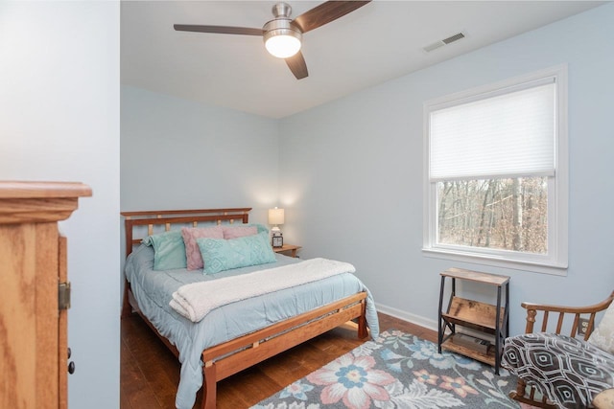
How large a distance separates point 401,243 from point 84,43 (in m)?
2.95

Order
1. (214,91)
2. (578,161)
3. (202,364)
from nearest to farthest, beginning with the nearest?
(202,364) < (578,161) < (214,91)

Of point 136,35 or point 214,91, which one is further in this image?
point 214,91

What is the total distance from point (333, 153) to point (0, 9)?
3173mm

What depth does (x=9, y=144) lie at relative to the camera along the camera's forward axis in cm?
102

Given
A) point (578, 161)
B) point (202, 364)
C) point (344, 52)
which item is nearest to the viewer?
point (202, 364)

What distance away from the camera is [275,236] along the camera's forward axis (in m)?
4.20

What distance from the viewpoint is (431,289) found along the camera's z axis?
2924mm

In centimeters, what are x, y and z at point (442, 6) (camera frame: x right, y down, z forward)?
(94, -137, 200)

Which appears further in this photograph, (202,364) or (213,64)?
(213,64)

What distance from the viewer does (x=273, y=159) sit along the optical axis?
4.68m

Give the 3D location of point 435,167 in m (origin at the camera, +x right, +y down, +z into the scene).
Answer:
(1.29, -0.38, 2.92)

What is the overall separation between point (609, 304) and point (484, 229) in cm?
99

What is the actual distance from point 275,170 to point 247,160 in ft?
1.80

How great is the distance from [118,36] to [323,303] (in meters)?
2.17

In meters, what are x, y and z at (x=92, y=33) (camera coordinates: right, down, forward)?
(-0.88, -0.70, 1.19)

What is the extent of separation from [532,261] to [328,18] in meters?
2.37

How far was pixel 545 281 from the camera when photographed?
2.26 metres

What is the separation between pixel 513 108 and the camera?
2.46 m

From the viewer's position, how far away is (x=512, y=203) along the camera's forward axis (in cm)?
251

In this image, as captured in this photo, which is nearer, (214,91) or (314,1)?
(314,1)

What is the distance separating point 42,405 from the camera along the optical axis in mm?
484

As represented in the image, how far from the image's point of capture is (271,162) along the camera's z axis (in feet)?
15.2
